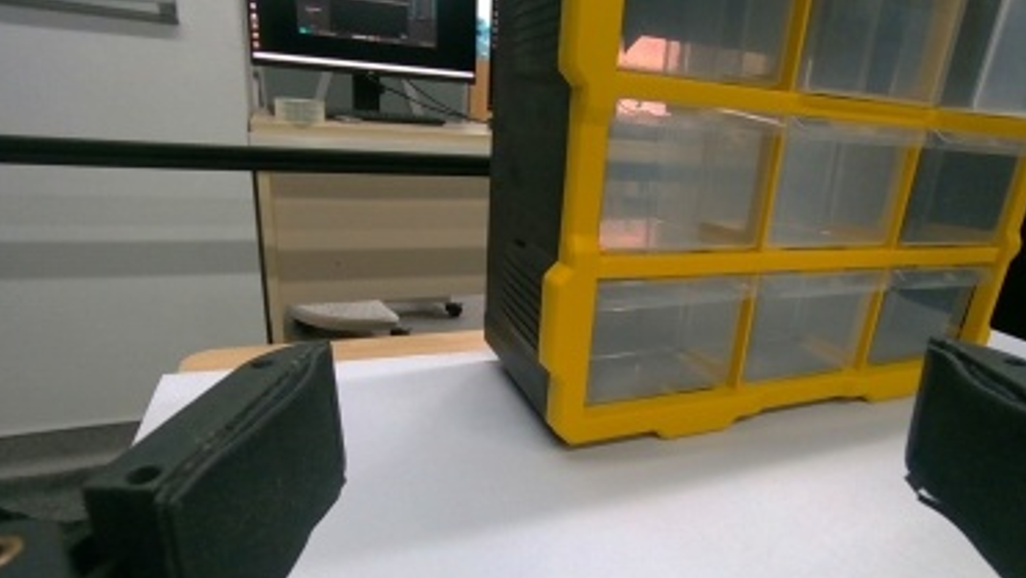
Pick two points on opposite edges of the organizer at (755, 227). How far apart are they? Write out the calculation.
Physical size ≈ 40.7 cm
Edge pixels: (490, 218), (1021, 218)
Size in the image = 1021 - 490 = 531 px
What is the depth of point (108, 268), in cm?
128.7
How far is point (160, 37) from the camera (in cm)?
109.8
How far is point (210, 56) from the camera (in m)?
1.14
